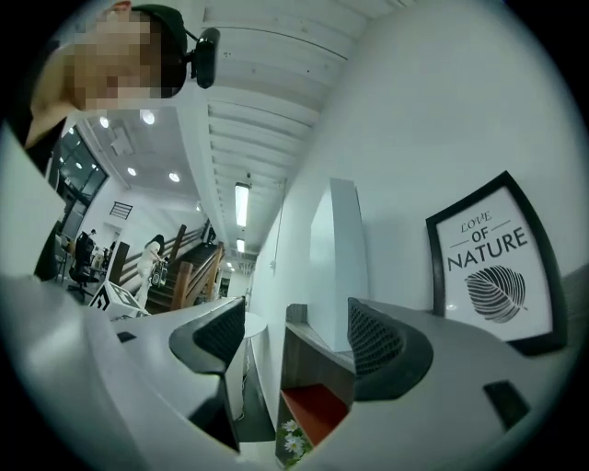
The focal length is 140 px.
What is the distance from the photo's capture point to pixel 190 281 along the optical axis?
79.55 inches

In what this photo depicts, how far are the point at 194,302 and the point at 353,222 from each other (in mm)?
3537

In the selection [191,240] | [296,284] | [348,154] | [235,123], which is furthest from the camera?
[191,240]

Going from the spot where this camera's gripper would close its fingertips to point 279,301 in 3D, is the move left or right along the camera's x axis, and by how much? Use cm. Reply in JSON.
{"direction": "left", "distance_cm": 10.6}

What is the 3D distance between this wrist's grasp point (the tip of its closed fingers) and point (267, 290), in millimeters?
1609

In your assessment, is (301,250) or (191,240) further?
(191,240)

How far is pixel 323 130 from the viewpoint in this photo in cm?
85.6

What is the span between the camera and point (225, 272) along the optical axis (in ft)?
16.507

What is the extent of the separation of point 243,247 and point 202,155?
10.052 ft

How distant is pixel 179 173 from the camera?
8.899 ft

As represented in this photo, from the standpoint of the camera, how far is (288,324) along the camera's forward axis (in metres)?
0.344

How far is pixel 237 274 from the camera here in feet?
16.505

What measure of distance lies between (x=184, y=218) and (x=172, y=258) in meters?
1.444

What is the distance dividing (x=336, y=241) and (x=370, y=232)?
15.4 centimetres

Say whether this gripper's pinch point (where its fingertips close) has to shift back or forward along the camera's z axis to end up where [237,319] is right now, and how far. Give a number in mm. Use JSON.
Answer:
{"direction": "back", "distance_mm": 29}

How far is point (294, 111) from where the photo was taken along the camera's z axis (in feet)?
3.169

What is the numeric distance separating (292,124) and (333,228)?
1493 millimetres

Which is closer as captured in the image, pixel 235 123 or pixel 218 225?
pixel 235 123

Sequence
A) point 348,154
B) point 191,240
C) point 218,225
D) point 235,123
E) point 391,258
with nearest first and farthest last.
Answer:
point 391,258 < point 348,154 < point 235,123 < point 218,225 < point 191,240

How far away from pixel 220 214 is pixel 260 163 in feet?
5.453

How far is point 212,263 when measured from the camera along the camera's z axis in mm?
3586

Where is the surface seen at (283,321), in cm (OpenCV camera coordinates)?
(-6.6, 57.7, 80.2)

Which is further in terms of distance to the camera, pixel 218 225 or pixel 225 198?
pixel 218 225

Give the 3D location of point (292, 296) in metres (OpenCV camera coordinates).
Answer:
(-0.011, 0.377, 0.764)

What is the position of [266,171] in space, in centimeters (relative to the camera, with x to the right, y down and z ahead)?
(-39.2, -85.4, 185.8)

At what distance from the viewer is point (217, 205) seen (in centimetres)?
248.1

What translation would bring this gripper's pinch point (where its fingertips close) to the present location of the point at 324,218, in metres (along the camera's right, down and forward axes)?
(0.076, -0.084, 0.208)
